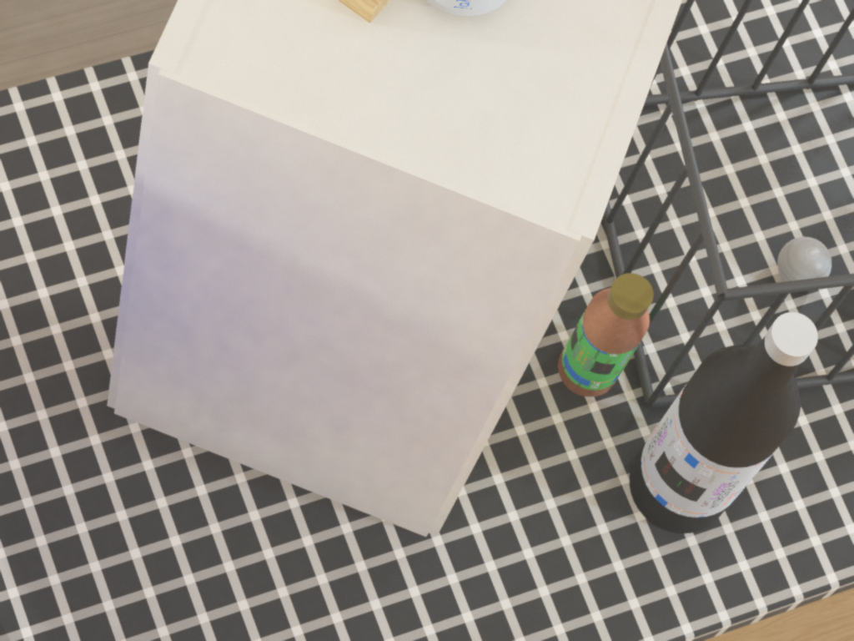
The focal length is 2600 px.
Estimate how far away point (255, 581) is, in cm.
184.1
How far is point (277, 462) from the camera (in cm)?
184.5
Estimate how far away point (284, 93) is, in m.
1.393
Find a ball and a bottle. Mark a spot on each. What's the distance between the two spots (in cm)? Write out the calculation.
Ball: pixel (804, 259), depth ≈ 196.1 cm
Bottle: pixel (606, 336), depth ≈ 183.6 cm
Difference across the image ≈ 16.8 cm
Depth difference = 196.1 − 183.6 = 12.5 cm
Straight-line distance = √(difference across the image² + depth difference²) = √(16.8² + 12.5²) = 20.9 cm
